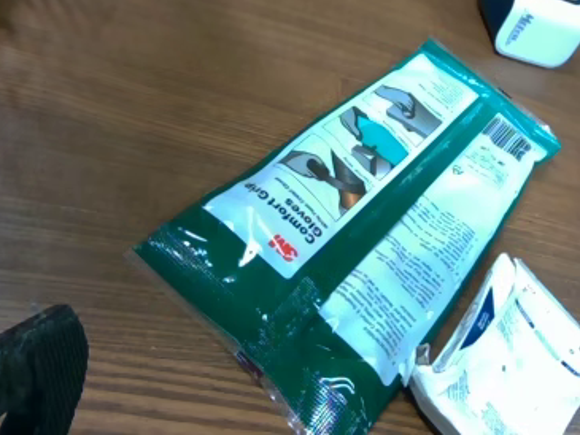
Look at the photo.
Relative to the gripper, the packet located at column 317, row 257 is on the left.
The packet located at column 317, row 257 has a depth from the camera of 27.1 centimetres.
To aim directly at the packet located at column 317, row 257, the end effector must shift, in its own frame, down.
